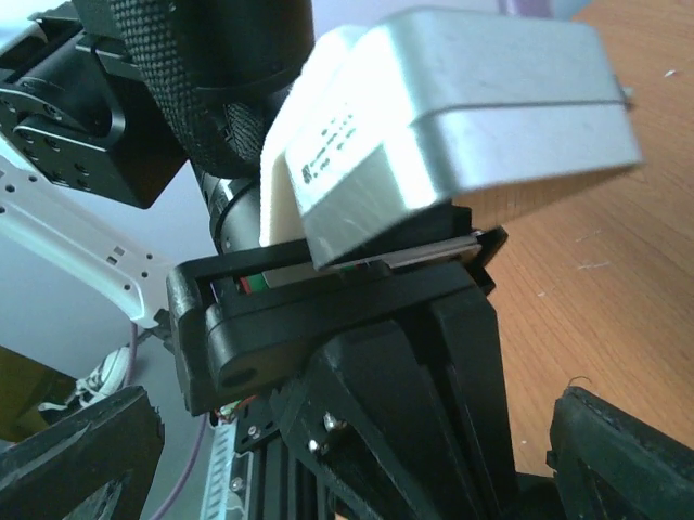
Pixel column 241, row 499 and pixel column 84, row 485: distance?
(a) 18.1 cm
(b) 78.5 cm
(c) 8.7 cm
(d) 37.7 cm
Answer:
(d) 37.7 cm
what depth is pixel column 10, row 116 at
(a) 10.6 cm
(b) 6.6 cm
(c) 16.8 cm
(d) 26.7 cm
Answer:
(c) 16.8 cm
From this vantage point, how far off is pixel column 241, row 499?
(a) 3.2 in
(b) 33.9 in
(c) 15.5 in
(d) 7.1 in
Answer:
(c) 15.5 in
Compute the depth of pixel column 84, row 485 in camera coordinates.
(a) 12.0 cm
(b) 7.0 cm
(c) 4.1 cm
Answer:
(b) 7.0 cm
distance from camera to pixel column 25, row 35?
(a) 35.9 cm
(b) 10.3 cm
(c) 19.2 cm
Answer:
(c) 19.2 cm
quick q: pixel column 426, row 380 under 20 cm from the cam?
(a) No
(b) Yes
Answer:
(b) Yes
